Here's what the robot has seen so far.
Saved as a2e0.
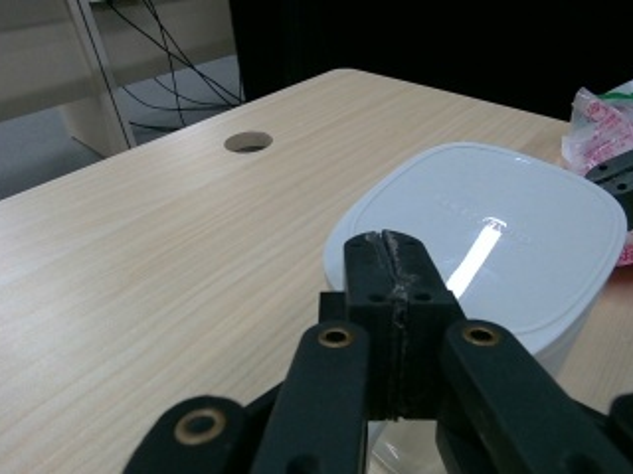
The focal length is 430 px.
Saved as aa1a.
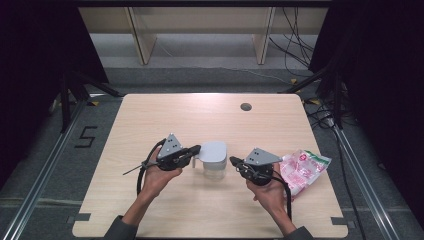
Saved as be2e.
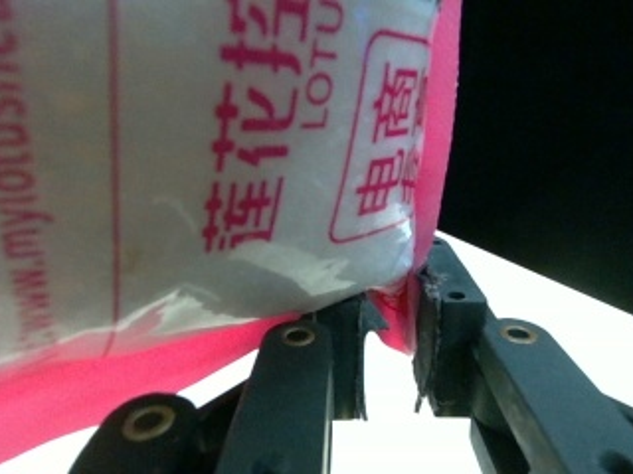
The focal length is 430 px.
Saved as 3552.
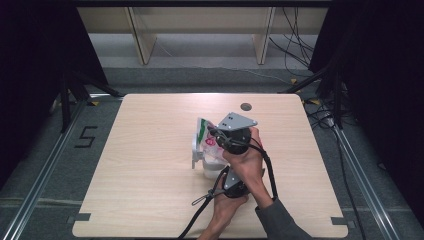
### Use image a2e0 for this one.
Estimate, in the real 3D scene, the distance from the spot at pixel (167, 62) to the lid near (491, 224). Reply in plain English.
They're about 165.3 centimeters apart.

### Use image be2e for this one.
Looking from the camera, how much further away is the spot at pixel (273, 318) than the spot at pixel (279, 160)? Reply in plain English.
My estimate is 2.6 centimeters.

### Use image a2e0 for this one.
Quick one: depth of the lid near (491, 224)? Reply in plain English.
I'd estimate 14.2 centimeters.

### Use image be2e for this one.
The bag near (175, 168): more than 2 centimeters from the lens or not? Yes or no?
Yes

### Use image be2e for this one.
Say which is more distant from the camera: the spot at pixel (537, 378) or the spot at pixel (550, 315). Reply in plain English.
The farther one is the spot at pixel (550, 315).

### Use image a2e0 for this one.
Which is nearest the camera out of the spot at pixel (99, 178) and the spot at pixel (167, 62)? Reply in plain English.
The closer one is the spot at pixel (99, 178).

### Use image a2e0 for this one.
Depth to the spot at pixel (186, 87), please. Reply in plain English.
It's 191.3 centimeters away.

